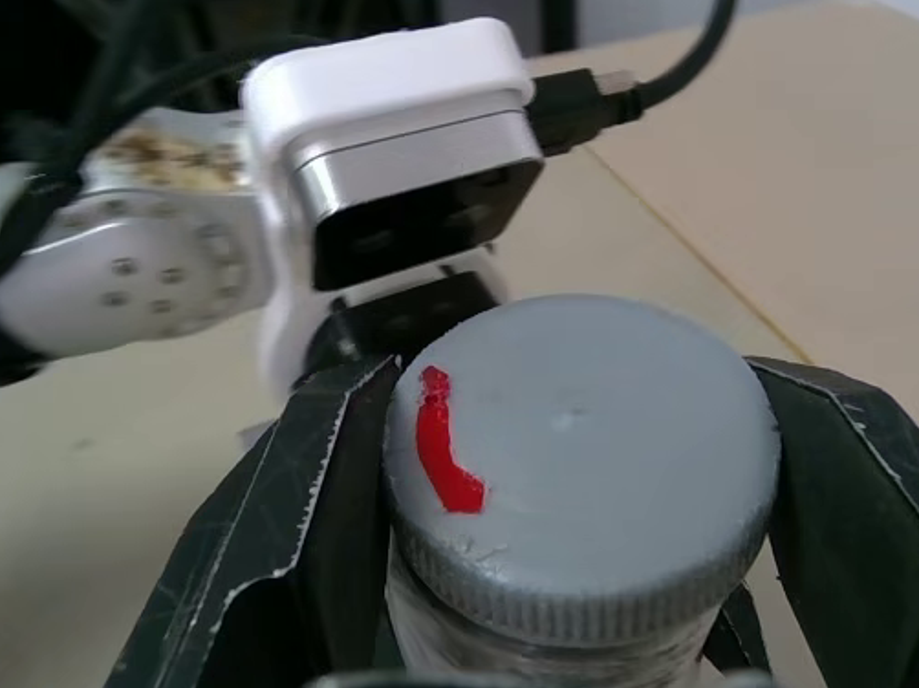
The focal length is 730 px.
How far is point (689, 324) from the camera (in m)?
0.10
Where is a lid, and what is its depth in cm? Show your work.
Location: (577, 452)
Edge pixels: (387, 471), (777, 471)
Apparent size = 777 − 387 = 390 px
Real size ≈ 4.4 cm
Depth = focal length × real size / apparent size = 730 × 4.4 / 390 = 8.2 cm
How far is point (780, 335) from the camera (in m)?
0.36
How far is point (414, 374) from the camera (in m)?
0.09
